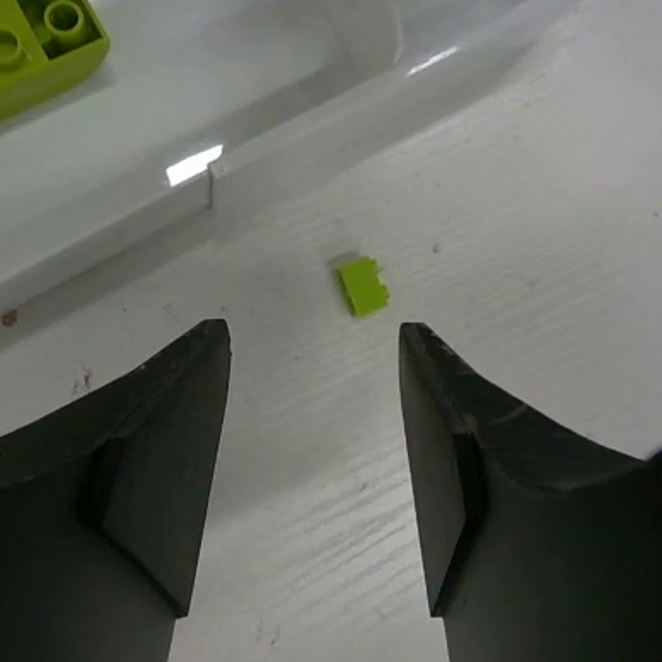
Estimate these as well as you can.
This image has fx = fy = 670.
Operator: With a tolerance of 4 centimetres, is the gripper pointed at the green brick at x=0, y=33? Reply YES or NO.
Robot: NO.
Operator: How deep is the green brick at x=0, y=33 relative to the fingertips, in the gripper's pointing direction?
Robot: The gripper's remaining advance to be level with the green brick at x=0, y=33 is 6.4 centimetres.
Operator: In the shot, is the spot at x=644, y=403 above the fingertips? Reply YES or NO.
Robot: NO.
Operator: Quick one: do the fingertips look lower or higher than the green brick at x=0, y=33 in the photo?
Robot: The fingertips are lower in the photo.
